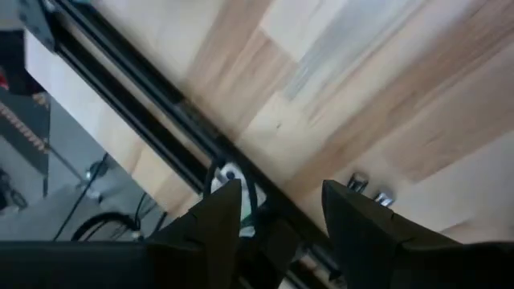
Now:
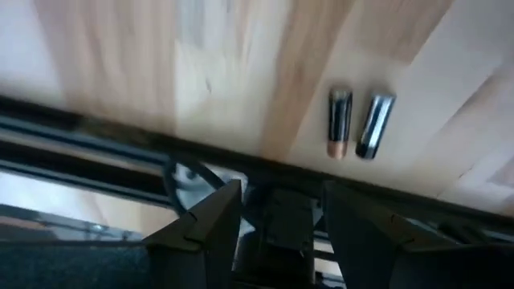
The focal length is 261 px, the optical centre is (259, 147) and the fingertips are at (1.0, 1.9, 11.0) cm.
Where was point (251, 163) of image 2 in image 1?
[274, 191]
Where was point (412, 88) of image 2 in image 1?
[408, 201]
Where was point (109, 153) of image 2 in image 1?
[185, 129]
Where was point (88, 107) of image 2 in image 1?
[191, 95]
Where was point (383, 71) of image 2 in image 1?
[393, 180]
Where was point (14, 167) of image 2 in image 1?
[112, 100]
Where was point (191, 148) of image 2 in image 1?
[239, 157]
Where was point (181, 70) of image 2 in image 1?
[267, 108]
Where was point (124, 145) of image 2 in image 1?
[198, 130]
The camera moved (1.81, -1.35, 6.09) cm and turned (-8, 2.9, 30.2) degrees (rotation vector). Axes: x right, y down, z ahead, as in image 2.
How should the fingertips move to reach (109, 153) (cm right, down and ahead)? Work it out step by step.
Match in image 1: (185, 129)
Lens distortion: small
Without the rotation = (185, 129) rotated by (8, -2.9, -30.2) degrees = (162, 137)
Disparity in x = 162 − 109 = 53 px
Pixels from centre = 162 − 259 = -97 px
Depth = (focal length × move right − pixels from centre × move ahead) / disparity = (261 × 1.81 − (-97) × 6.09) / 53 = (472.41 − (-590.73)) / 53 = 1063.14 / 53 = 20.1 cm
Right of the camera = (x − centre x) × depth / focal length = (109 − 259) × 20.1 / 261 = -11.6 cm
Down from the camera = (y − centre y) × depth / focal length = (153 − 147) × 20.1 / 261 = 0.5 cm
Offset = (right, down, depth) − fingertips = (-11.6, 0.5, 20.1) − (1.0, 1.9, 11.0) = (-12.6, -1.4, 9.1) cm
Between the fingers? no
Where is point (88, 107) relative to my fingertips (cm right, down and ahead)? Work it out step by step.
Match in image 1: (191, 95)
Lens distortion: small
Without the rotation = (191, 95) rotated by (8, -2.9, -30.2) degrees = (148, 104)
Disparity in x = 148 − 88 = 60 px
Pixels from centre = 148 − 259 = -111 px
Depth = (focal length × move right − pixels from centre × move ahead) / disparity = (261 × 1.81 − (-111) × 6.09) / 60 = (472.41 − (-675.99)) / 60 = 1148.4 / 60 = 19.1 cm
Right of the camera = (x − centre x) × depth / focal length = (88 − 259) × 19.1 / 261 = -12.5 cm
Down from the camera = (y − centre y) × depth / focal length = (107 − 147) × 19.1 / 261 = -2.9 cm
Offset = (right, down, depth) − fingertips = (-12.5, -2.9, 19.1) − (1.0, 1.9, 11.0) = (-13.5, -4.8, 8.1) cm
Between the fingers? no
